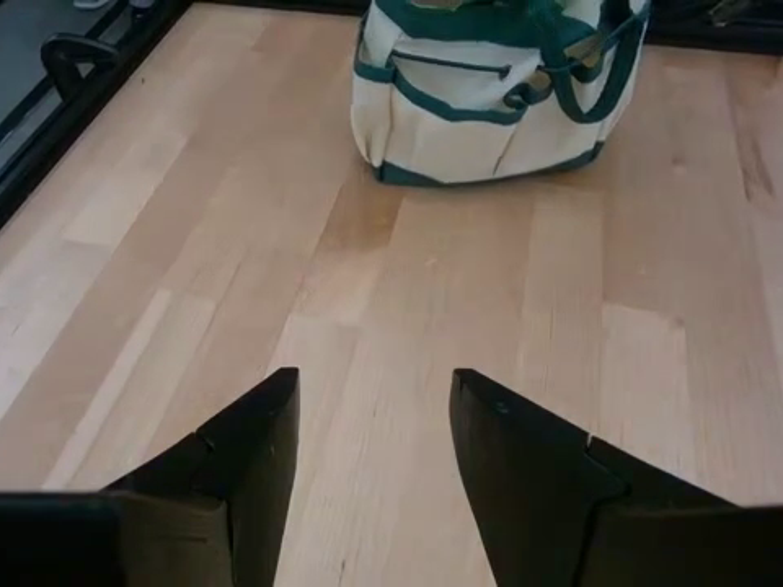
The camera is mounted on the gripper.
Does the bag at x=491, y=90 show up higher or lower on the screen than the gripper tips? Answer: Higher
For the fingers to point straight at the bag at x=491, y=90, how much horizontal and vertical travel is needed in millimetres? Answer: Right 88 mm; up 65 mm
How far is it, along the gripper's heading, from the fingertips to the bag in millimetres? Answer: 238 mm
